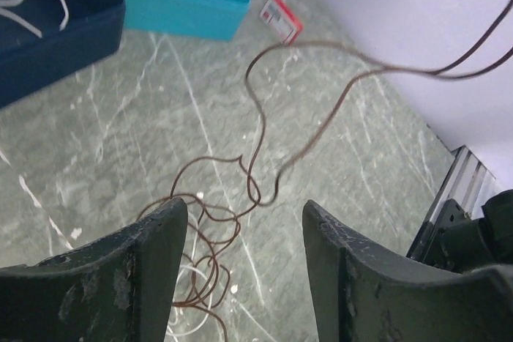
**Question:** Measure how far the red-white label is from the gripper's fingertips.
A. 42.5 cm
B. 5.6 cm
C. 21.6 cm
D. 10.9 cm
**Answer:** A.

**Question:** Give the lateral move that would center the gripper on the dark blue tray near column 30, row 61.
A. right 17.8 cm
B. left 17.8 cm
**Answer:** B.

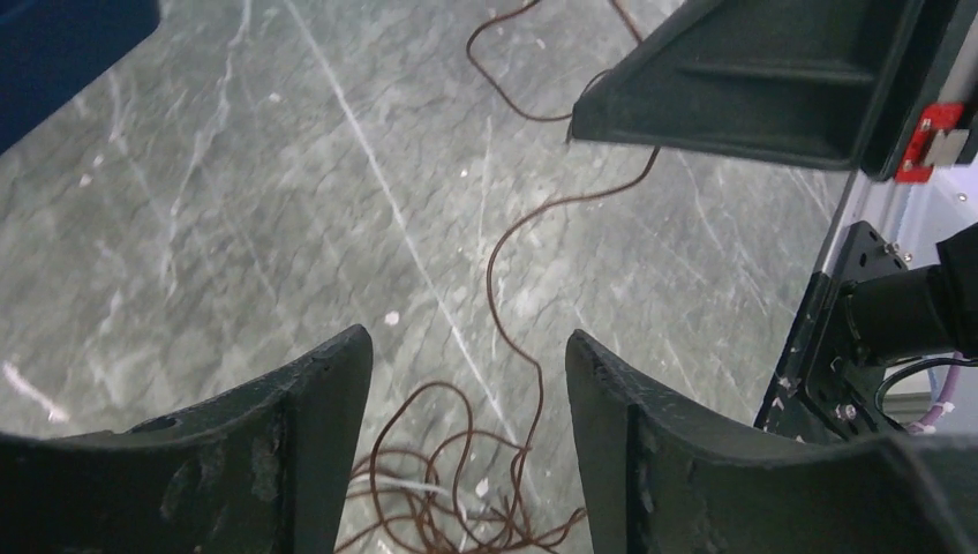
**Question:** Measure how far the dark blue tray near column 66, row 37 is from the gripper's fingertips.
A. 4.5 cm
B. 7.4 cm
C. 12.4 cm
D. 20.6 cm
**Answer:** D.

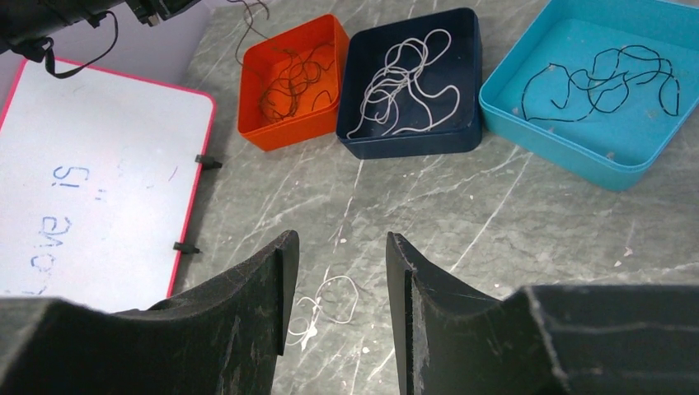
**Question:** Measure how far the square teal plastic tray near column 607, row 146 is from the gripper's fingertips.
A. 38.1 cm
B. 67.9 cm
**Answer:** A.

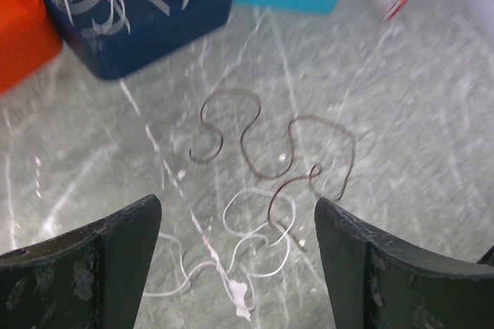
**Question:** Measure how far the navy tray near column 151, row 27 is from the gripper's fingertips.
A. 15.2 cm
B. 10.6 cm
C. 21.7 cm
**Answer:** C.

